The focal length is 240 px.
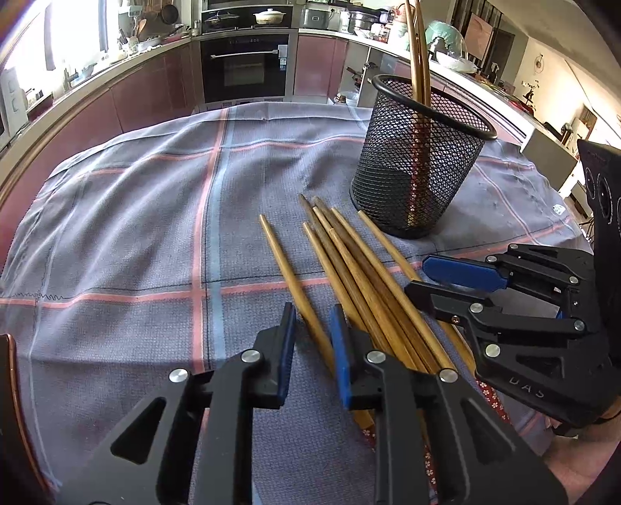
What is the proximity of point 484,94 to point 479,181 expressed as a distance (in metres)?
0.597

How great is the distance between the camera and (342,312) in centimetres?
11.6

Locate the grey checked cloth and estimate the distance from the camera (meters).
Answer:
(136, 233), 0.142 meters

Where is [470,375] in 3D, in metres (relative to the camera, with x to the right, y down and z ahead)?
(0.100, 0.079, 0.111)

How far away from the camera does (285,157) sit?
0.210m

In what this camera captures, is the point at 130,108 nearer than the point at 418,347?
No

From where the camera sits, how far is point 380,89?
0.110 metres

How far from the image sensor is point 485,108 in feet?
1.719

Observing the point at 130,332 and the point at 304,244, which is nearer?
the point at 130,332

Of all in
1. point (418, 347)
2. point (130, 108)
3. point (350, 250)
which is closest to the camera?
point (418, 347)

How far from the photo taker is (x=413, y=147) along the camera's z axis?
120 mm

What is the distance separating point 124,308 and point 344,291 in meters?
0.139

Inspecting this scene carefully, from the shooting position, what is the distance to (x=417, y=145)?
0.118m

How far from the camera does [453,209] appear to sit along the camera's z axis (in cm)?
20.0

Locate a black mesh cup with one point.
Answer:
(419, 163)

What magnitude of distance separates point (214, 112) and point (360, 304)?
27.8cm

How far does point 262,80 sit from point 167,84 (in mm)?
980

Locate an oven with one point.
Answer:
(245,66)

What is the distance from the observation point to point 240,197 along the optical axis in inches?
6.83

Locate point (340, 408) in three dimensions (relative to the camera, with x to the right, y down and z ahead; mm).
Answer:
(14, 79, 102)
